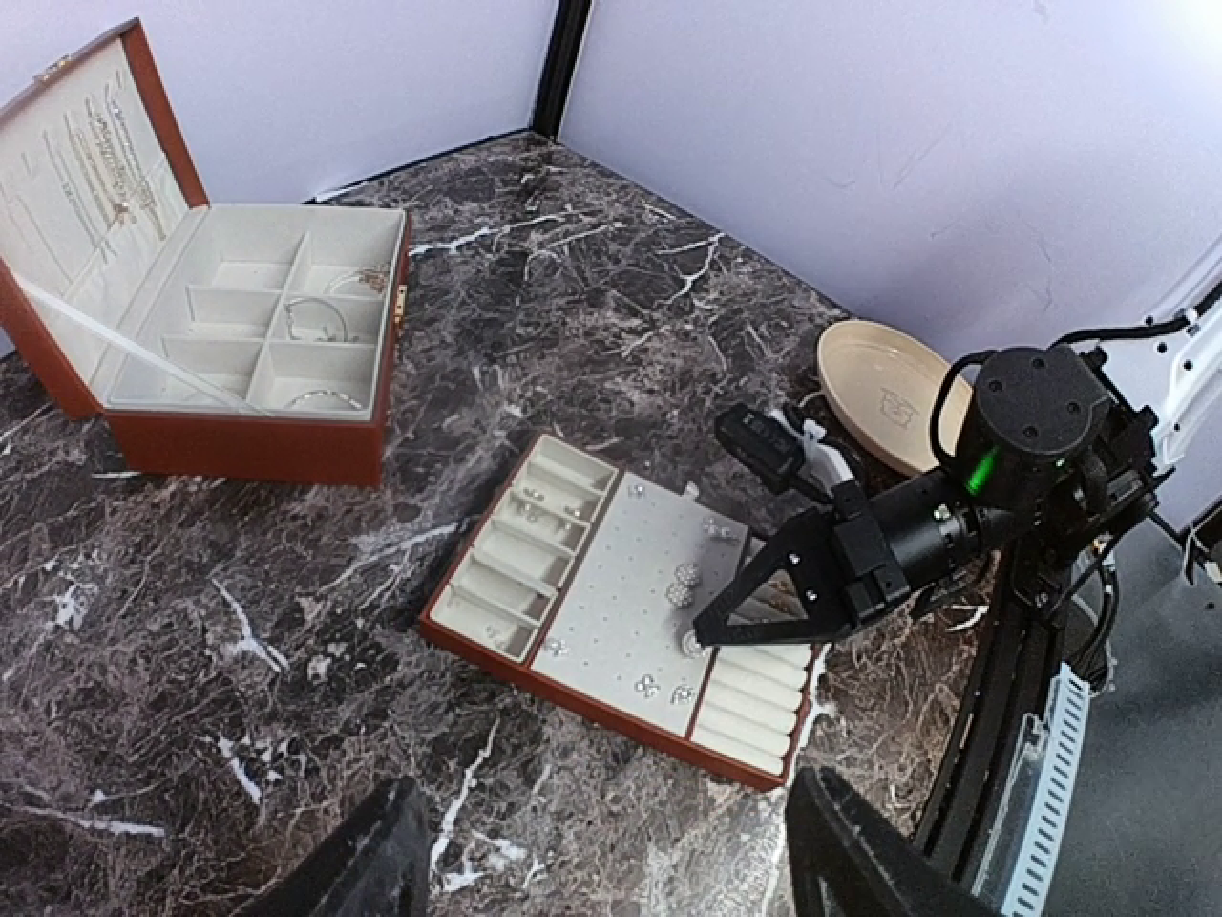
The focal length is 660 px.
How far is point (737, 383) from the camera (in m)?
0.539
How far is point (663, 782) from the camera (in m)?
0.318
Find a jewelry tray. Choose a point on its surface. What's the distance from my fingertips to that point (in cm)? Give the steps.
Where the fingertips would meet: at (610, 809), depth: about 9.2 cm
Jewelry tray: at (554, 597), depth: about 35.0 cm
Ahead = object depth - fingertip depth = 35.0 - 9.2 = 25.8 cm
Right of the fingertips: about -2.4 cm
Down from the fingertips: about 1.9 cm
Straight-line distance = sqrt(ahead^2 + right^2 + down^2) = sqrt(25.8^2 + (-2.4)^2 + 1.9^2) = 26.0 cm
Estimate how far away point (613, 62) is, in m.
0.742
